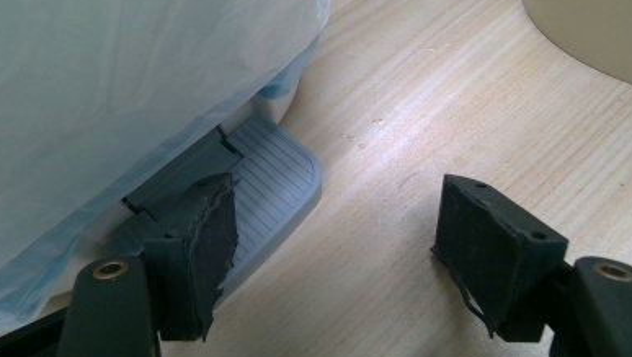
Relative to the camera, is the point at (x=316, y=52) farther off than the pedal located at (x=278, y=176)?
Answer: yep
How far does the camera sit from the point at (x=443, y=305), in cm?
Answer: 10
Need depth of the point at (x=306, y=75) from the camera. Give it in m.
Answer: 0.16
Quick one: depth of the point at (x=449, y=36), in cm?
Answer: 16
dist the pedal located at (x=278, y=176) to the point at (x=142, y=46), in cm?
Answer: 6
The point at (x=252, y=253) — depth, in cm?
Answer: 11
